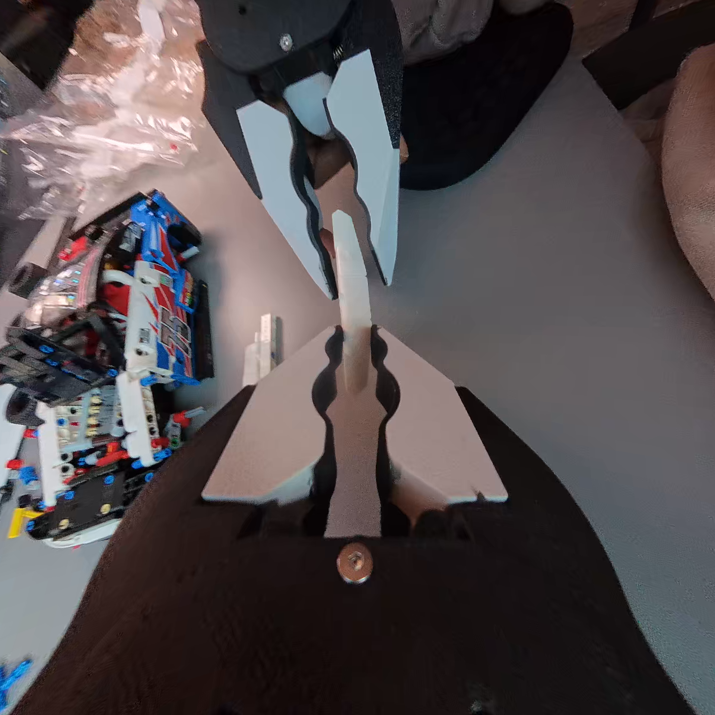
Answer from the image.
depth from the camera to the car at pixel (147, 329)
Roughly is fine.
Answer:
21 centimeters
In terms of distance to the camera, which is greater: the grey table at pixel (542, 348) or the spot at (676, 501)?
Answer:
the grey table at pixel (542, 348)
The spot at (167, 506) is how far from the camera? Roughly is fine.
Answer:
6 centimeters
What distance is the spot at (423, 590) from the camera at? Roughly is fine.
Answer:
5 centimeters
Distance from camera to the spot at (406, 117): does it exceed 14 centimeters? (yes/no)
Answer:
yes
